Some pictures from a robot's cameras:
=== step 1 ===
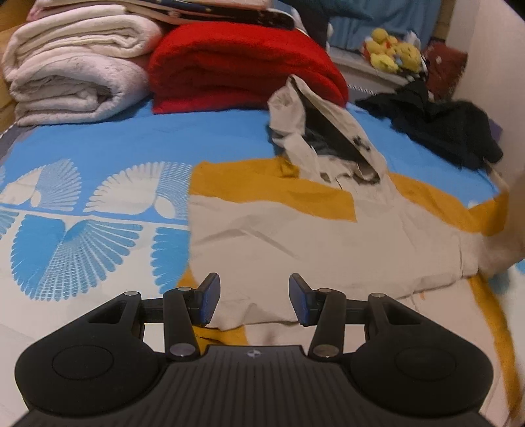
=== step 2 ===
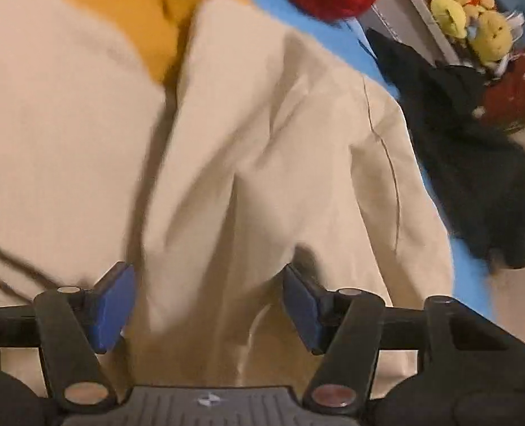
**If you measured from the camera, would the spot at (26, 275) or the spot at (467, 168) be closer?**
spot at (26, 275)

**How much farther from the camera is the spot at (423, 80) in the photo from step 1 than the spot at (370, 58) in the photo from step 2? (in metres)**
0.296

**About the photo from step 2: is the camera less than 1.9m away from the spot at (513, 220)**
yes

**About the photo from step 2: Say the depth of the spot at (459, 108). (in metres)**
0.867

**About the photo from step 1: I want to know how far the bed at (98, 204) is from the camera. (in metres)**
0.360

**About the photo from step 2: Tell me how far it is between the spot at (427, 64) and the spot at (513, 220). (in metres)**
0.435

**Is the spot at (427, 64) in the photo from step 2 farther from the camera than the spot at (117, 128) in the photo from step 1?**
yes

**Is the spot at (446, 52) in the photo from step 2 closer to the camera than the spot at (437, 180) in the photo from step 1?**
no

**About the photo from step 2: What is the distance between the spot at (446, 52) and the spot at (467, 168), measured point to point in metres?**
0.439

